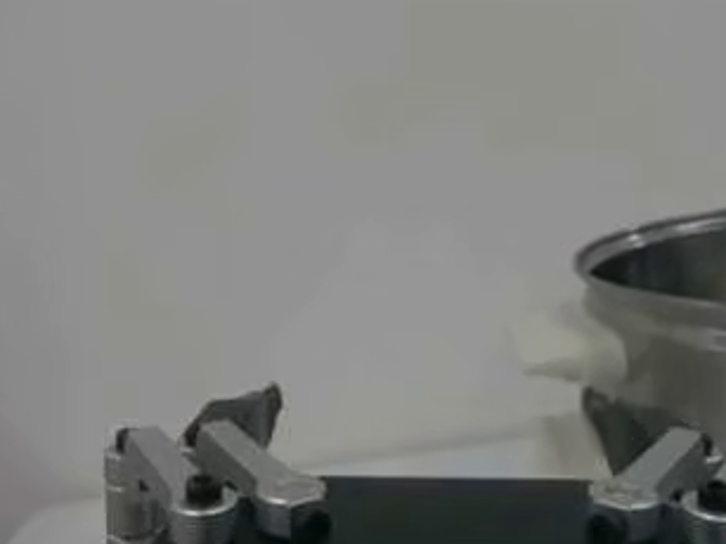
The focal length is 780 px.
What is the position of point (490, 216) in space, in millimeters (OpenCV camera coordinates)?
(115, -50, 691)

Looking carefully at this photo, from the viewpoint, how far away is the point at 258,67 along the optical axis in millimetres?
663

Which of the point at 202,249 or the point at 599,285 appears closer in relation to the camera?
the point at 599,285

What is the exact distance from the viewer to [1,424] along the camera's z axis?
2.422 feet

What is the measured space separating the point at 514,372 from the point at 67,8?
505 mm

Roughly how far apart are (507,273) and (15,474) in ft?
1.605

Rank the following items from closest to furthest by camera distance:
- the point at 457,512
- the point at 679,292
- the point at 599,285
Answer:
the point at 457,512 → the point at 599,285 → the point at 679,292

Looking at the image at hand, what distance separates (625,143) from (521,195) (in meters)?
0.104

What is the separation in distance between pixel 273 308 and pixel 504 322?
21.1 centimetres

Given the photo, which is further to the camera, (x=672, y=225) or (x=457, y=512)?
(x=672, y=225)

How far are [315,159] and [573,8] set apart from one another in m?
0.261

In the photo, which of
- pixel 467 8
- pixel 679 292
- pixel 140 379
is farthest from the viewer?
pixel 140 379

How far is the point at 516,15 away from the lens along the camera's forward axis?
65.3 cm

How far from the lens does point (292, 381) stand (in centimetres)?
72.8

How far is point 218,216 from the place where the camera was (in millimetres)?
692

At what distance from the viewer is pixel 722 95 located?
0.667 meters

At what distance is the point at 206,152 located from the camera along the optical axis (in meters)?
0.680

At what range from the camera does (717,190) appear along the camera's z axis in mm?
684

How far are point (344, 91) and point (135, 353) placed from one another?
0.301 meters

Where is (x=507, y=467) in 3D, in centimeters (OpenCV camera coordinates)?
(12.4, 16.4, 66.7)

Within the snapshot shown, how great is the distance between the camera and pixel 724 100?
66.8cm

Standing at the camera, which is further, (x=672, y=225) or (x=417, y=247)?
(x=417, y=247)

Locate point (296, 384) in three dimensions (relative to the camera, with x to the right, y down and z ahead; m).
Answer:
(-0.059, 0.102, 0.729)
